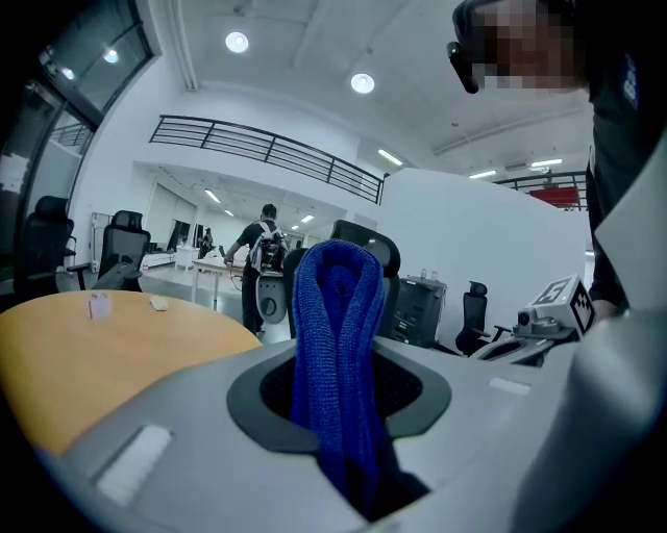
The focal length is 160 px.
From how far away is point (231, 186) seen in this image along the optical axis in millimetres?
3251

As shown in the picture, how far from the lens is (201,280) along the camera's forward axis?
3512 mm

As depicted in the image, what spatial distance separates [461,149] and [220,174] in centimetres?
722.6

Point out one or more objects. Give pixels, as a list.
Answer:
- cloth (336,345)

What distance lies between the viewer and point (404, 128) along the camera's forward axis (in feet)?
13.07

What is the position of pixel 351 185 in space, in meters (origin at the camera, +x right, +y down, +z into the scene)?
(0.408, -1.928, 3.772)

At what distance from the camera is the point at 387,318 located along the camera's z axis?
641 mm

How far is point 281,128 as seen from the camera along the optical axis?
9.743ft

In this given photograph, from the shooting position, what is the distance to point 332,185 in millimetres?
3595

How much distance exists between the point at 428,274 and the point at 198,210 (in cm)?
772.3

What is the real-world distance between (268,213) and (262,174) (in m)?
2.09

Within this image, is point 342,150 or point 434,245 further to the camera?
point 342,150

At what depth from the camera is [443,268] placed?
7.299 ft

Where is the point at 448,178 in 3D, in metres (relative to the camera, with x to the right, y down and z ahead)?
(2.044, -1.500, 2.287)

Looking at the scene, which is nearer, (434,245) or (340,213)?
(434,245)

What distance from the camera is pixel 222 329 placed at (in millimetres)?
497

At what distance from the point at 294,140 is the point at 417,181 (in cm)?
298.8

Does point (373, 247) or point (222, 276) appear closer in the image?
point (373, 247)
